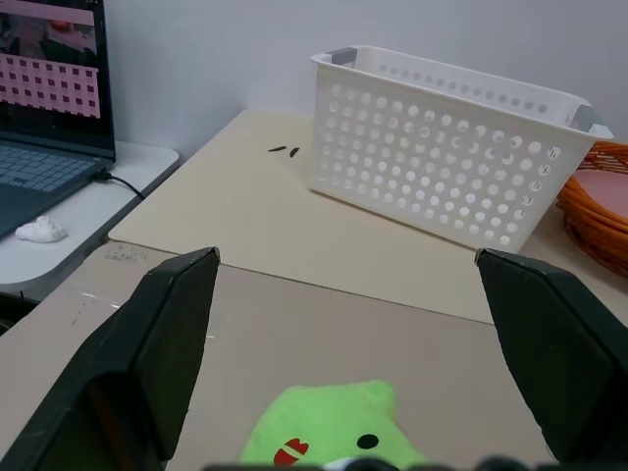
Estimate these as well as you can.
- At what distance from the camera does the toy appear?
- Approximately 184 millimeters.
- Looking at this photo, is point 310,241 or point 454,338 farther from where the picture was taken?
- Point 310,241 is the farther one.
